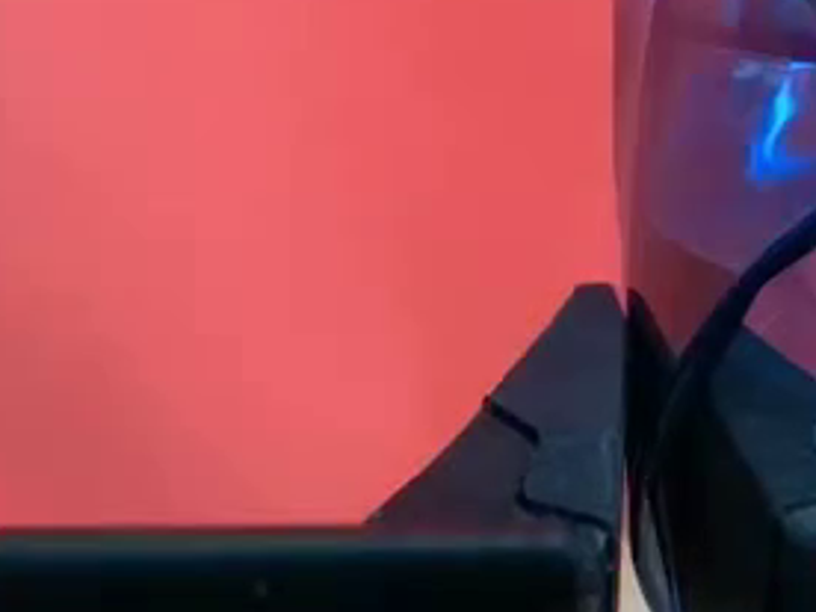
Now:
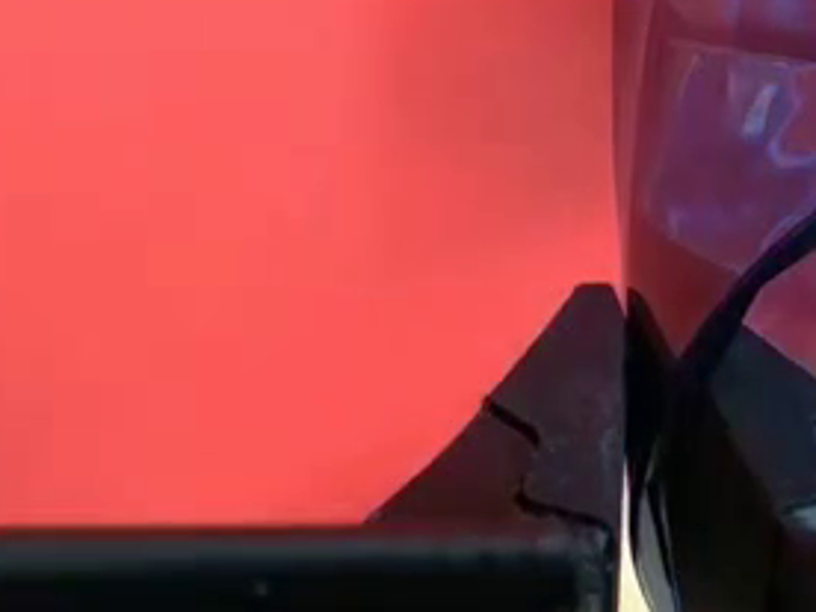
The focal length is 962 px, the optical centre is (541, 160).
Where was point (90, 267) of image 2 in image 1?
[283, 378]
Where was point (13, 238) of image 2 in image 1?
[236, 357]
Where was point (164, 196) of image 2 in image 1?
[335, 324]
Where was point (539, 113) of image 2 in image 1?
[572, 257]
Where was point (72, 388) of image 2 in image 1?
[261, 476]
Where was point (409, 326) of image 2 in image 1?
hidden
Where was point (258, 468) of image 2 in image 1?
hidden
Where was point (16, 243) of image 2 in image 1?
[238, 362]
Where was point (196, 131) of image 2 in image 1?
[358, 278]
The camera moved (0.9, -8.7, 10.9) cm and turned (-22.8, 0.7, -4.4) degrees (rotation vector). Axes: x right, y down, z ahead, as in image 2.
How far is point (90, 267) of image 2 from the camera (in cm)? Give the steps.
Match in image 1: (283, 378)
Lens distortion: small
Without the rotation = (283, 378) rotated by (22.8, -0.7, 4.4) degrees = (271, -31)
Parallax in y = -31 − 267 = -298 px
Pixels from centre = -31 − 160 = -191 px
Depth = (focal length × move down − pixels from centre × move ahead) ÷ parallax = (962 × (-8.7) − (-191) × 10.9) ÷ (-298) = (-8369.4 − (-2081.9)) ÷ (-298) = -6287.5 ÷ (-298) = 21.1 cm
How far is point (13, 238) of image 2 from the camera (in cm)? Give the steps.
Match in image 1: (236, 357)
Lens distortion: small
Without the rotation = (236, 357) rotated by (22.8, -0.7, 4.4) degrees = (222, -55)
Parallax in y = -55 − 238 = -293 px
Pixels from centre = -55 − 160 = -215 px
Depth = (focal length × move down − pixels from centre × move ahead) ÷ parallax = (962 × (-8.7) − (-215) × 10.9) ÷ (-293) = (-8369.4 − (-2343.5)) ÷ (-293) = -6025.9 ÷ (-293) = 20.6 cm
